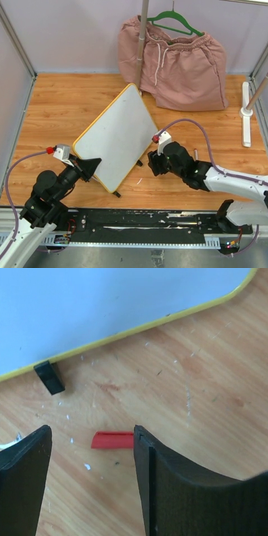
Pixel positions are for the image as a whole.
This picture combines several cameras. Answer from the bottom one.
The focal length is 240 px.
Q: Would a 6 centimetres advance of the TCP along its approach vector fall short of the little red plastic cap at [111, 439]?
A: no
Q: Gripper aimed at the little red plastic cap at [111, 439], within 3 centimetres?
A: no
